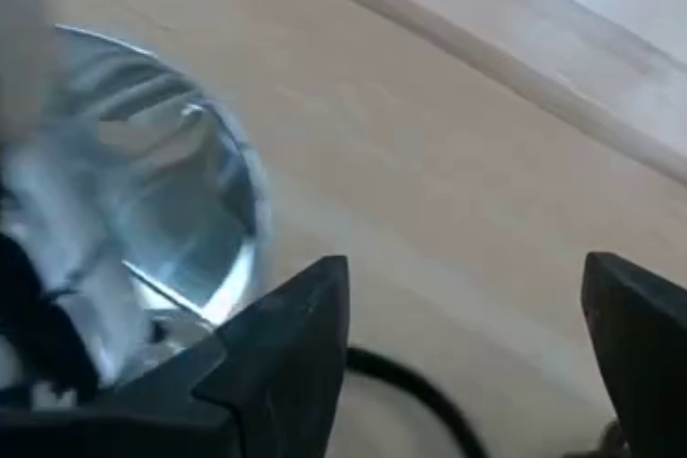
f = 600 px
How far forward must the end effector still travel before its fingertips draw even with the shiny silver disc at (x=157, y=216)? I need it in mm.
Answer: That'd be 21 mm.
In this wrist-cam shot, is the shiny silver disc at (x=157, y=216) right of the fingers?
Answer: No.
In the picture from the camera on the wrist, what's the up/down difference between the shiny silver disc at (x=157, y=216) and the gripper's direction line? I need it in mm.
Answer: Moving 3 mm up aligns it.
